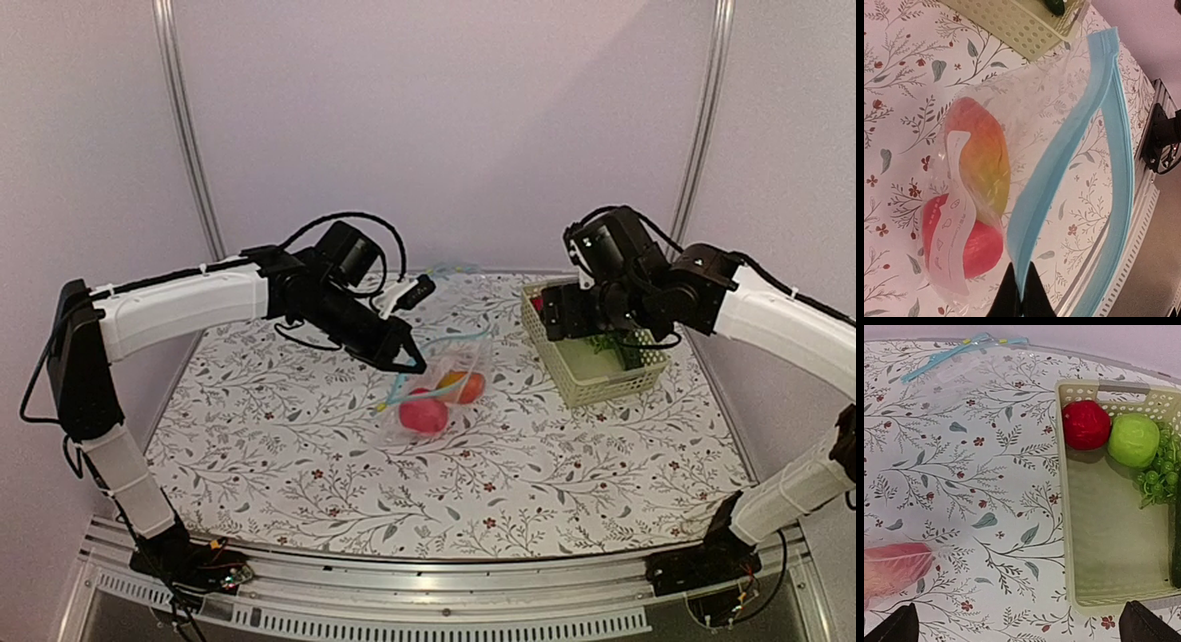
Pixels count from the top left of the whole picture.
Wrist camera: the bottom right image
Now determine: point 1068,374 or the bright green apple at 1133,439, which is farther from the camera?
point 1068,374

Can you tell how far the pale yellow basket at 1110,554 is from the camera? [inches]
approximately 13.2 inches

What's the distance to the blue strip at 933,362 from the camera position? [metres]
approximately 0.475 metres

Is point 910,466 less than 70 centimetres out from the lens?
yep

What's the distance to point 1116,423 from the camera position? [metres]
approximately 0.343 metres

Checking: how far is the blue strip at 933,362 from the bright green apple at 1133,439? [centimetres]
approximately 39.3 centimetres

